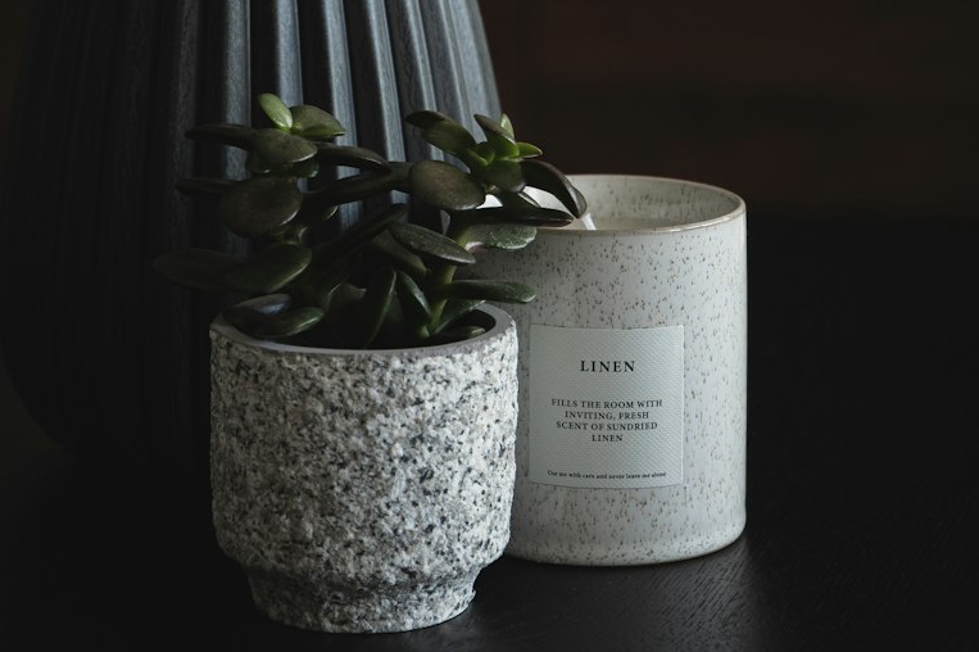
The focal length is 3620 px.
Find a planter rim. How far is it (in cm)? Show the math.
Pixel: (374, 351)
Opposite edges: (213, 333), (517, 333)
Size in the image = 517 - 213 = 304 px
True size ≈ 7.5 cm
Depth = focal length × true size / size in the image = 3620 × 7.5 / 304 = 89.3 cm
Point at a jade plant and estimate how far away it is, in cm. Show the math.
Pixel: (381, 229)
Opposite edges: (154, 261), (583, 209)
Size in the image = √((583 - 154)² + (261 - 209)²) = 432 px
True size ≈ 10.6 cm
Depth = focal length × true size / size in the image = 3620 × 10.6 / 432 = 88.8 cm
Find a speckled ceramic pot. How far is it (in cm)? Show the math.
Pixel: (633, 376)
Opposite edges: (615, 564), (651, 179)
Size in the image = √((651 - 615)² + (564 - 179)²) = 387 px
True size ≈ 9.7 cm
Depth = focal length × true size / size in the image = 3620 × 9.7 / 387 = 90.7 cm
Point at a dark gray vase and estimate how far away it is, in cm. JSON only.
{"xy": [200, 23], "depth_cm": 94.4}
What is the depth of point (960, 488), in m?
0.979
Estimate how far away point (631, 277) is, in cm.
90.6
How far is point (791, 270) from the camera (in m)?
1.216
